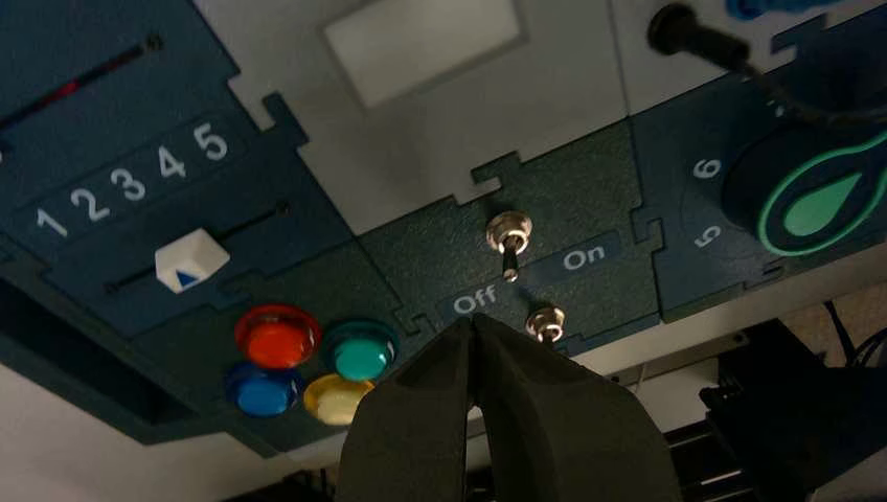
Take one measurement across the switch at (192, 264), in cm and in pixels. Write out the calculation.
True span ~ 1.6 cm
Edge pixels: (179, 238), (201, 282)
Span in pixels = sqrt((201 - 179)**2 + (282 - 238)**2) = 49 px
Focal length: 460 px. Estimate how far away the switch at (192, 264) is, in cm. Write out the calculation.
Depth = focal length * true span / span in pixels = 460 * 1.6 / 49 = 15.0 cm
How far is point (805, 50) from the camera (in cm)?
13.9
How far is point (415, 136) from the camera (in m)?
0.14
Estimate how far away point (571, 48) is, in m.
0.13
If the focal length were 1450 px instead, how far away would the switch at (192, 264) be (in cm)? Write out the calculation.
Depth = focal length * true span / span in pixels = 1450 * 1.6 / 49 = 47.3 cm
